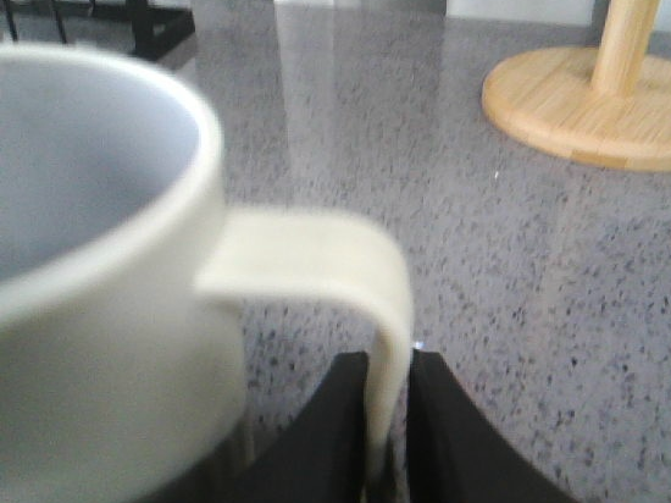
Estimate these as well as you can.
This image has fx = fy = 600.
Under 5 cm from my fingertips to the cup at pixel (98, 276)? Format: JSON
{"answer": false}
